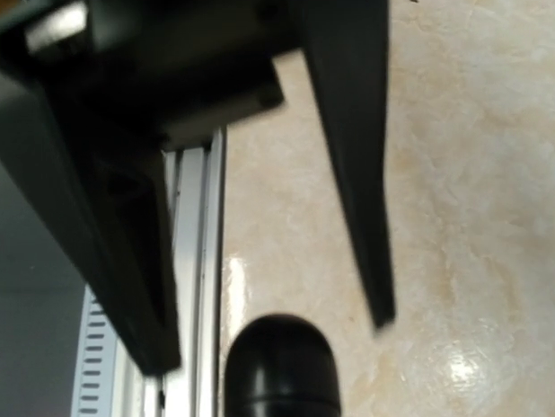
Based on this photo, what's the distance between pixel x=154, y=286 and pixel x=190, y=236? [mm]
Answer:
289
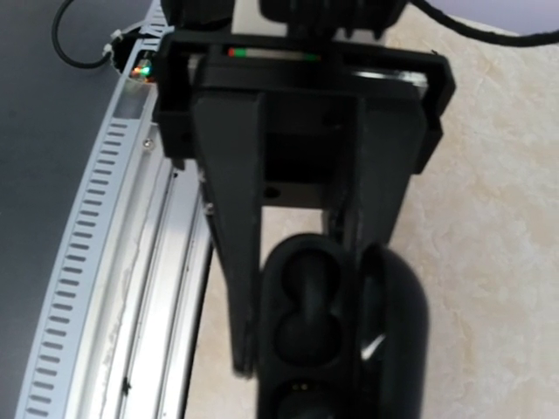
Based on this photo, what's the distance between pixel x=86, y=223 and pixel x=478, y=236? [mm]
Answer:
371
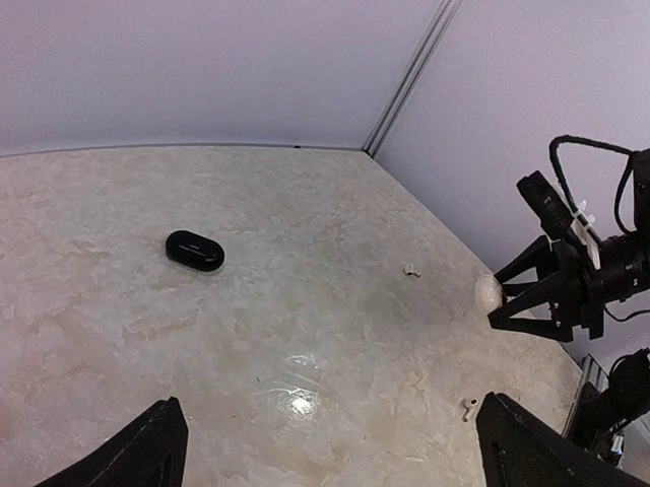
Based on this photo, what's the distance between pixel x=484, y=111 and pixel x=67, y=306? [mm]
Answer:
812
